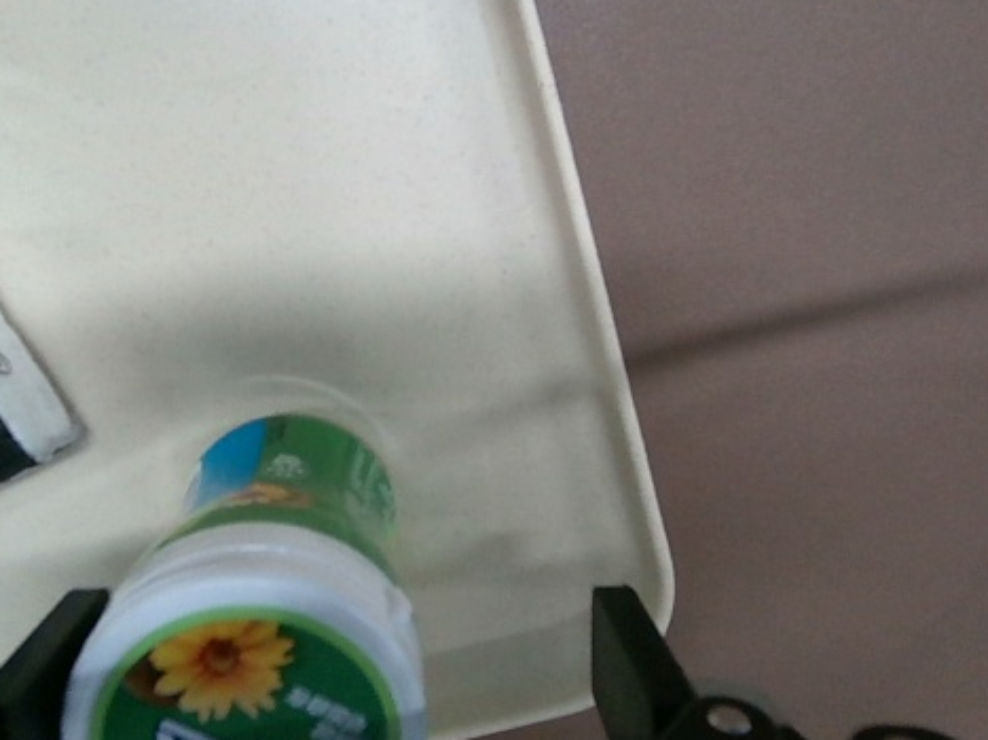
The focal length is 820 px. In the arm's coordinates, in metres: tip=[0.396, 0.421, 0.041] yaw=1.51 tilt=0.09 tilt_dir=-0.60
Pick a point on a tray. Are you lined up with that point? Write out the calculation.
Tray: at (235, 130)
Spot straight below the gripper: (360, 596)
Error right in the image ≈ -0.030 m
Error up in the image ≈ 0.088 m
Image right, in the arm's axes = (cos(yaw), sin(yaw)) = (cos(1.51), sin(1.51)) = (0.061, 0.998)
Image up, in the arm's axes = (-sin(yaw), cos(yaw)) = (-0.998, 0.061)
Move = error right × image right + error up × image up = -0.030 × (0.061, 0.998) + 0.088 × (-0.998, 0.061) = (-0.090, -0.025) m
Target = tip + move = (0.396, 0.421) + (-0.090, -0.025) = (0.306, 0.396) m
Distance to move = √((-0.090)² + (-0.025)²) = 0.093 m
Lined up (within 0.02 m)? 0.093 ≥ 0.02, so no
